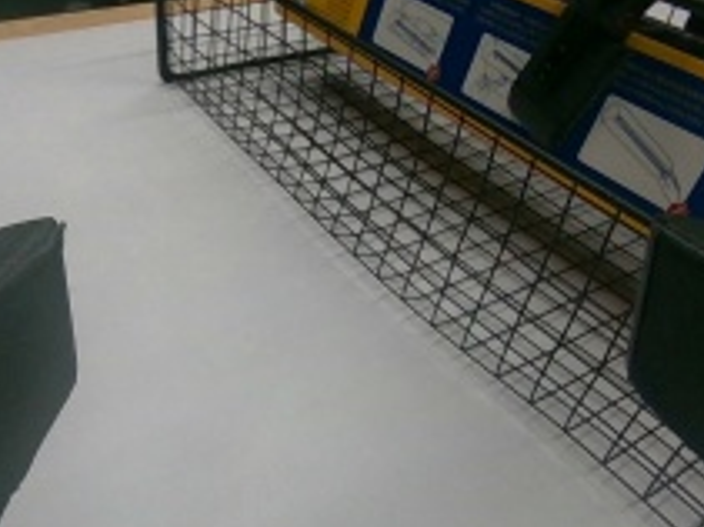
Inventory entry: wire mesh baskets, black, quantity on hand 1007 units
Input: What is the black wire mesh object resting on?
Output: The black wire mesh object is resting on a white surface.
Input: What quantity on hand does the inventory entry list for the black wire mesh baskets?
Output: 1007 units
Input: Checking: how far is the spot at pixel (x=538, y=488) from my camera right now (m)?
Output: 0.199 metres or so.
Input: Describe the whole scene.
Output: A black wire mesh basket or rack lies on a plain white surface. Behind it is a blue and yellow printed item with white picture panels, and dark gripper fingers show at the left and right edges.
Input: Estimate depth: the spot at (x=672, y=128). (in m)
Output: The spot at (x=672, y=128) sits about 0.214 metres away.
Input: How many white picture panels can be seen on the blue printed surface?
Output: Three
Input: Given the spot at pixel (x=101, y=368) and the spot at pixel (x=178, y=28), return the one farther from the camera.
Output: That would be the spot at pixel (x=178, y=28).
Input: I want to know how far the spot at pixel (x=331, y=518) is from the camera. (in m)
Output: It's 0.181 metres away.
